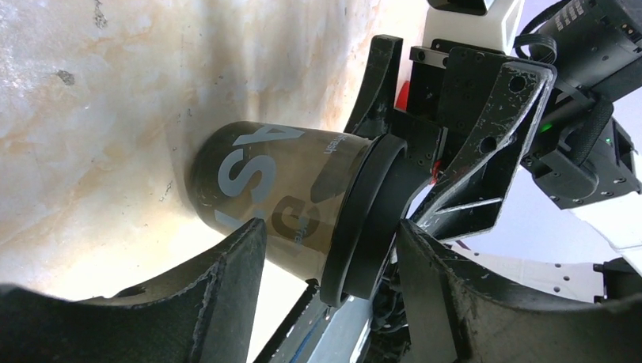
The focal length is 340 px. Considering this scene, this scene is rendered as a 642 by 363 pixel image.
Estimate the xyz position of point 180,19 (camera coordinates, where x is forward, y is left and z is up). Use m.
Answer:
(0.154, 0.063, 0.073)

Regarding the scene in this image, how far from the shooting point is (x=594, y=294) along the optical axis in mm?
390

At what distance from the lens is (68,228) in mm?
135

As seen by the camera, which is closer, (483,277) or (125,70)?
(483,277)

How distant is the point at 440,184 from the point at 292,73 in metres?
0.136

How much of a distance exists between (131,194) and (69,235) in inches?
1.14

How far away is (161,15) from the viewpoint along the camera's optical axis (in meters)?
0.146

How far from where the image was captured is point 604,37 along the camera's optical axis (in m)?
0.204

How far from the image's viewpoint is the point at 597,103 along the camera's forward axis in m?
0.235

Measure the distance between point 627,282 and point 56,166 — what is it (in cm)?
53.5

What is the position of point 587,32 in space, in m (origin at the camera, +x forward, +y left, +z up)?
(0.208, -0.167, 0.093)

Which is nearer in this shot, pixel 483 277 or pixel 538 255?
pixel 483 277

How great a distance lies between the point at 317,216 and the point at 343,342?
25.75 inches

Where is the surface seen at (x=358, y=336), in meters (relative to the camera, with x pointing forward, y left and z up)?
(0.850, -0.094, -0.389)

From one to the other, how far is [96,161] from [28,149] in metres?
0.024

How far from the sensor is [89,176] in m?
0.137

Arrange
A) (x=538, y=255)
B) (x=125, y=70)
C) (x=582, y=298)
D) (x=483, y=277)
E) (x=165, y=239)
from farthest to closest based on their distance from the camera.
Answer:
(x=538, y=255) > (x=582, y=298) > (x=165, y=239) > (x=125, y=70) > (x=483, y=277)

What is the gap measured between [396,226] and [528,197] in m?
0.702

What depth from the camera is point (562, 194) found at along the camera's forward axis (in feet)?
0.896

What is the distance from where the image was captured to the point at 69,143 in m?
0.127

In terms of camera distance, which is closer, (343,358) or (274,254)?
(274,254)

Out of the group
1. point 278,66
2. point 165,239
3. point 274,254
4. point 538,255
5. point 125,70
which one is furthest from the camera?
point 538,255

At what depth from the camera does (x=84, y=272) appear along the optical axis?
146mm
